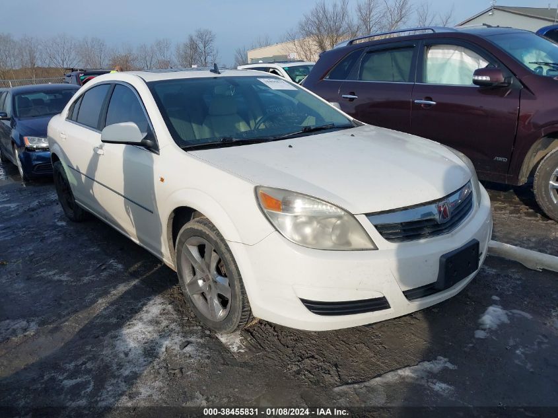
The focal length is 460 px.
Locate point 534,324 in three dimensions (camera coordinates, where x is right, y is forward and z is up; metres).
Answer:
(1.55, 2.80, -0.70)

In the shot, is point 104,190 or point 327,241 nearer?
point 327,241

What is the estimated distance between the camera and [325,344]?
9.04 feet

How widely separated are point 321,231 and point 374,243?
10.9 inches

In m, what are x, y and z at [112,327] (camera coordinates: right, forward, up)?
(-1.09, 3.04, -0.78)

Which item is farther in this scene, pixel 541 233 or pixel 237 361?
pixel 541 233

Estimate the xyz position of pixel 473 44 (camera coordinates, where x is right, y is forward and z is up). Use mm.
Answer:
(1996, 4766, 1691)

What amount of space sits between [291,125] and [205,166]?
3.30 feet

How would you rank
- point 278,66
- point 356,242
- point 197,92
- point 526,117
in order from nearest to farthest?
point 356,242, point 197,92, point 526,117, point 278,66

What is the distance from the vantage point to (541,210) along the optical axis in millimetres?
4434

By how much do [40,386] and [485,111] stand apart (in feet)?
14.1

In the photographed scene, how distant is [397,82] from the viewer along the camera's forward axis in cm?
527

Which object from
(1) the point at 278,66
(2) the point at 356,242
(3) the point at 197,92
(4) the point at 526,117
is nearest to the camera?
(2) the point at 356,242

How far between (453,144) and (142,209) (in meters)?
3.21

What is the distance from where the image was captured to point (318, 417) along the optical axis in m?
2.20

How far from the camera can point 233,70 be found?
4266 millimetres

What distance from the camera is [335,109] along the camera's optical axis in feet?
13.3

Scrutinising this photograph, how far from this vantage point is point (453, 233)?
257 cm

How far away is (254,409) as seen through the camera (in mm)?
2262

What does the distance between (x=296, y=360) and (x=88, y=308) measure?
63.9 inches

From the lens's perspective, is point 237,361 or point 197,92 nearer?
point 237,361

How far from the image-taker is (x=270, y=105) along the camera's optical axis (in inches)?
147

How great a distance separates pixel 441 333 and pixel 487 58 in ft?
10.2
